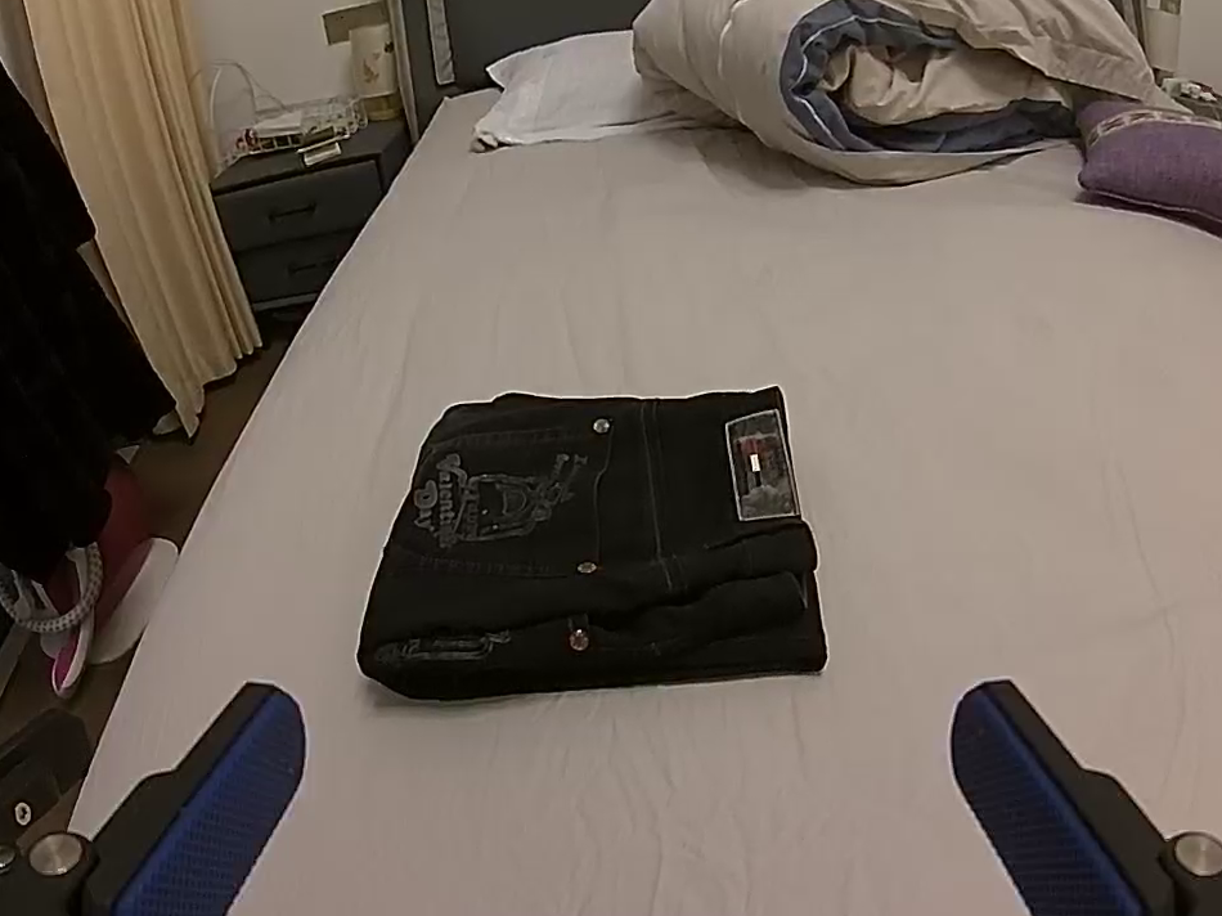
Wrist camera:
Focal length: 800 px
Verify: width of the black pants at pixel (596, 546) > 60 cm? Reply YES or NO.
NO
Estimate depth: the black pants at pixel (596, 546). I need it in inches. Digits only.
19.0
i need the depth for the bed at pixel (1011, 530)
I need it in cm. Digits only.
49.7
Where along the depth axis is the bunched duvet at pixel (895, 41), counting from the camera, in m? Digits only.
1.058
